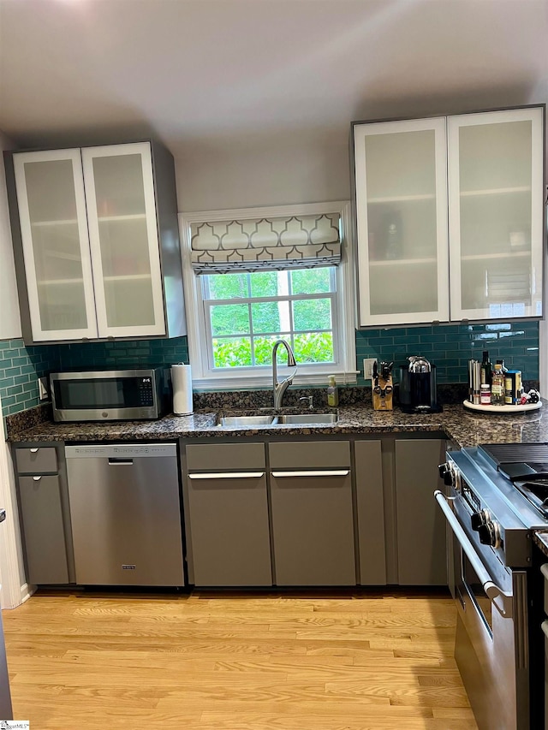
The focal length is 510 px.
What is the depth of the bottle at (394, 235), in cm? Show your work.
Edge pixels: (394, 210), (394, 260)
Real span ≈ 26.0 cm
Span in the image = 260 - 210 = 50 px
Distance from the camera = focal length · real span / span in the image = 510 · 26.0 / 50 = 265.2 cm
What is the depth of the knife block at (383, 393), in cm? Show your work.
Edge pixels: (379, 375), (380, 411)
Real span ≈ 20.1 cm
Span in the image = √((380 - 379)² + (411 - 375)²) = 36 px
Distance from the camera = focal length · real span / span in the image = 510 · 20.1 / 36 = 284.8 cm
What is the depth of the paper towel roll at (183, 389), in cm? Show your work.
Edge pixels: (180, 363), (183, 415)
Real span ≈ 30.7 cm
Span in the image = √((183 - 180)² + (415 - 363)²) = 52 px
Distance from the camera = focal length · real span / span in the image = 510 · 30.7 / 52 = 301.1 cm
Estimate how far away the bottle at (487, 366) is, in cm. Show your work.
Edge pixels: (486, 350), (486, 384)
Real span ≈ 17.9 cm
Span in the image = 384 - 350 = 34 px
Distance from the camera = focal length · real span / span in the image = 510 · 17.9 / 34 = 268.5 cm
